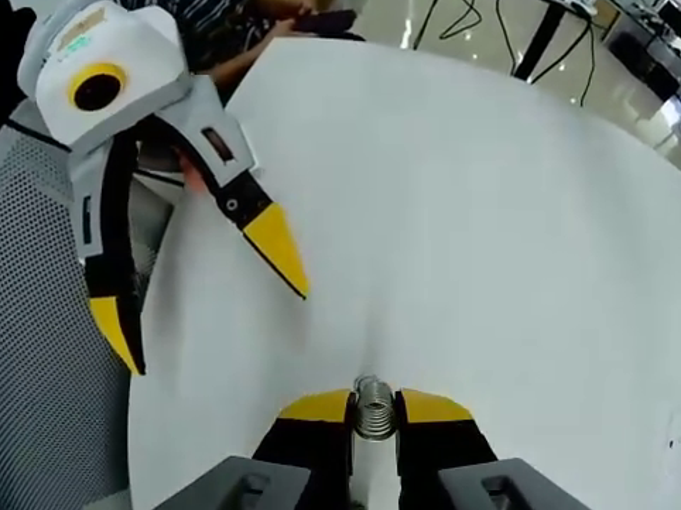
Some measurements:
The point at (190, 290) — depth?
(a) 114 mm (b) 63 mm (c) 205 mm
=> c
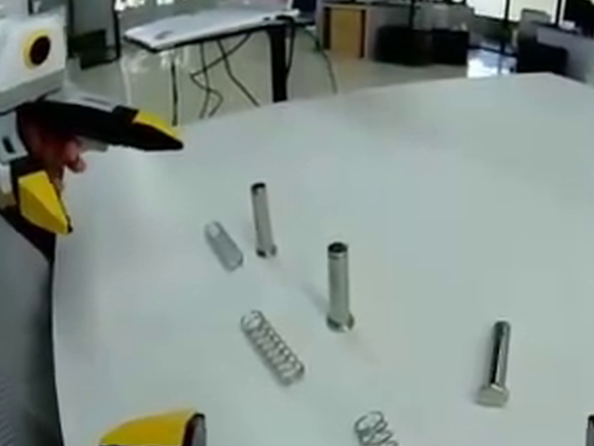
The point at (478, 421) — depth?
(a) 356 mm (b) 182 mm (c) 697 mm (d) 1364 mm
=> b
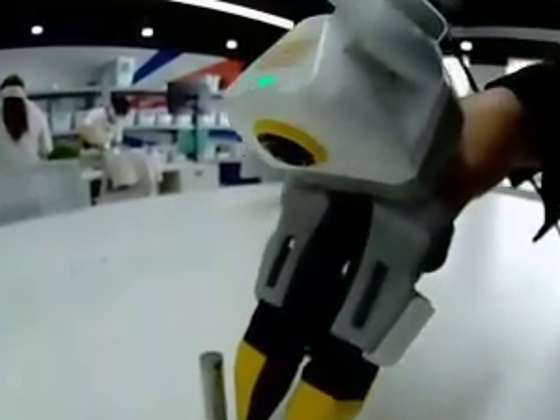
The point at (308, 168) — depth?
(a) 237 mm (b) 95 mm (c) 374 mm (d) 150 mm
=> d
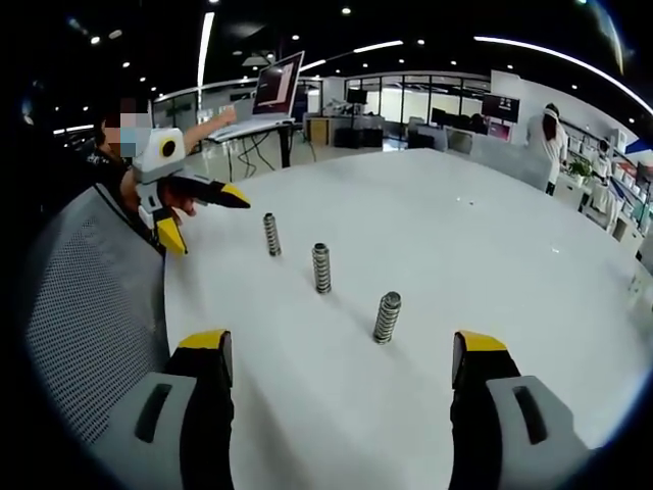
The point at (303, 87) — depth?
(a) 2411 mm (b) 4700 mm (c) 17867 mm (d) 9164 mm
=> b
